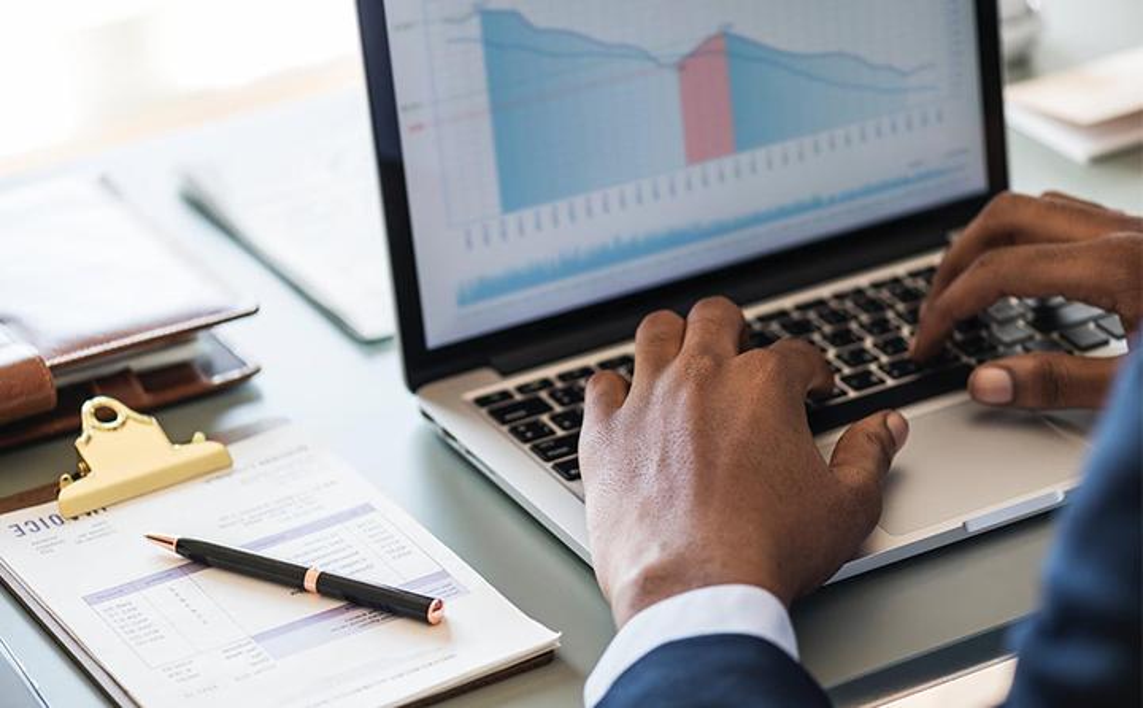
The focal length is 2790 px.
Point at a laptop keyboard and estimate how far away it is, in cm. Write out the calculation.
Location: (850, 353)
Edge pixels: (488, 415), (1112, 315)
Size in pixels = √((1112 - 488)² + (415 - 315)²) = 632 px
Physical size ≈ 27.1 cm
Distance = focal length · physical size / size in pixels = 2790 · 27.1 / 632 = 119.6 cm
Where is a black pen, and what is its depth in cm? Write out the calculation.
Location: (305, 578)
Edge pixels: (150, 537), (442, 613)
Size in pixels = √((442 - 150)² + (613 - 537)²) = 302 px
Physical size ≈ 11.4 cm
Distance = focal length · physical size / size in pixels = 2790 · 11.4 / 302 = 105.3 cm
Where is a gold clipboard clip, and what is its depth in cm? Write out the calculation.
Location: (130, 457)
Edge pixels: (61, 477), (224, 446)
Size in pixels = √((224 - 61)² + (477 - 446)²) = 166 px
Physical size ≈ 6.8 cm
Distance = focal length · physical size / size in pixels = 2790 · 6.8 / 166 = 114.3 cm
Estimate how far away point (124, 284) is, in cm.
123.8
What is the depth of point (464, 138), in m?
1.179
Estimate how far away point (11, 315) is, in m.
1.208
